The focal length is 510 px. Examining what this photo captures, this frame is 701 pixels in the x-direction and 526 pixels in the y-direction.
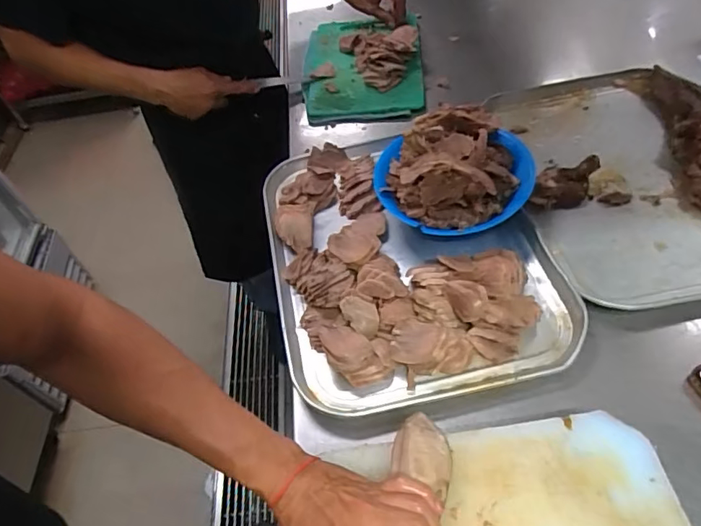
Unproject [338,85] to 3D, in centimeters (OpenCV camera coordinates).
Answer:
(-2.3, -34.6, 100.2)

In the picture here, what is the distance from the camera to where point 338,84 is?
39.45 inches

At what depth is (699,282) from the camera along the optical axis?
2.110 ft

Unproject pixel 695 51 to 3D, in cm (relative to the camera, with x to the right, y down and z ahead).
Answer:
(63.9, -39.1, 95.7)

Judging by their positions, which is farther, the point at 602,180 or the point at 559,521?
the point at 602,180

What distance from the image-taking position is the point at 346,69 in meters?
1.013

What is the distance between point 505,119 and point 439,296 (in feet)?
1.274

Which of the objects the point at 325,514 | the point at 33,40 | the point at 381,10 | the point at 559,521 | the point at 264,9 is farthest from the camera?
the point at 264,9

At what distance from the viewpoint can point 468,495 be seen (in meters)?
0.474

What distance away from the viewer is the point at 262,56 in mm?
1110

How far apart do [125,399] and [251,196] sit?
0.826m

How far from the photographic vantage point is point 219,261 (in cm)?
135.4

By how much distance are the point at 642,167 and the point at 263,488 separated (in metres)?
0.706

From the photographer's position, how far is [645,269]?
0.668 m

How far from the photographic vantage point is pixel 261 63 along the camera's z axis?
1.085 metres

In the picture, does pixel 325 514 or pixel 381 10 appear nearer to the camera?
pixel 325 514

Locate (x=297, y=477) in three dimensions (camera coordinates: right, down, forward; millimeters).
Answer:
(-47, 187, 446)

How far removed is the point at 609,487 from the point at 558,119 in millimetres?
626

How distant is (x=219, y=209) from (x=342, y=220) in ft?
1.818

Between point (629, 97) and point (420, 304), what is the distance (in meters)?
0.572

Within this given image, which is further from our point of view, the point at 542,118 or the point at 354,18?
the point at 354,18

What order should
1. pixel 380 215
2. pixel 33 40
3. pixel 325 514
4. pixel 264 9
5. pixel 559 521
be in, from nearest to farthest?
1. pixel 325 514
2. pixel 559 521
3. pixel 380 215
4. pixel 33 40
5. pixel 264 9

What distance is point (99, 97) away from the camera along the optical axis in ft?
8.469
